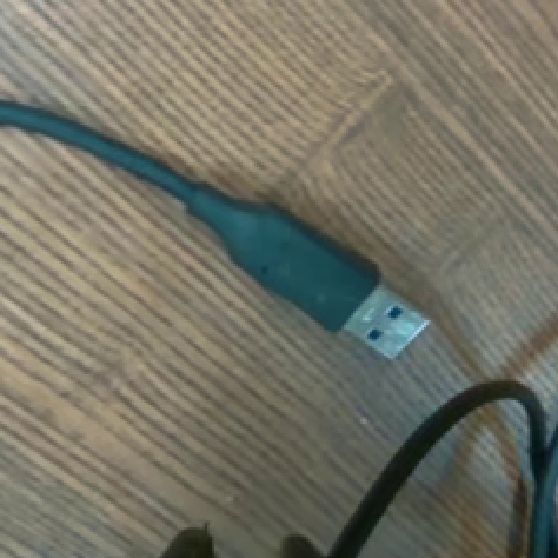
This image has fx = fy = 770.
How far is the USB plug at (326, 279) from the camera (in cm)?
15.5
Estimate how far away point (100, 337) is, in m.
0.146
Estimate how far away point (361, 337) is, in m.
0.151
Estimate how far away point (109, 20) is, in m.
0.131
